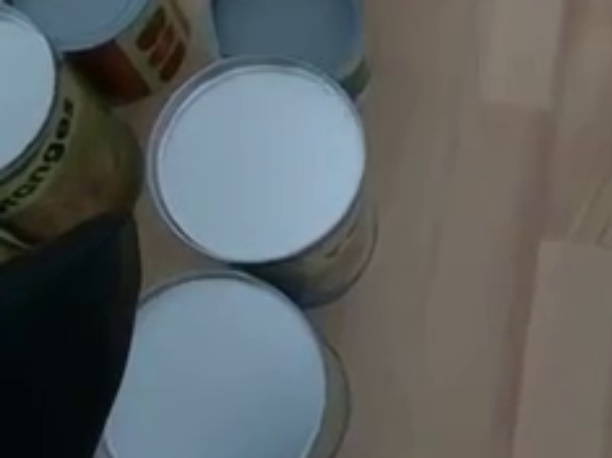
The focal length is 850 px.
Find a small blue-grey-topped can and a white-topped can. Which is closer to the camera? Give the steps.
Small blue-grey-topped can: at (287, 1), depth: about 33.1 cm
White-topped can: at (256, 134), depth: about 26.9 cm
Depths: 26.9 < 33.1
Answer: white-topped can
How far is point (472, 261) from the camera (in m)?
0.49
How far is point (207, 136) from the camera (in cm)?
26.9
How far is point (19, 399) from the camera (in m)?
0.08
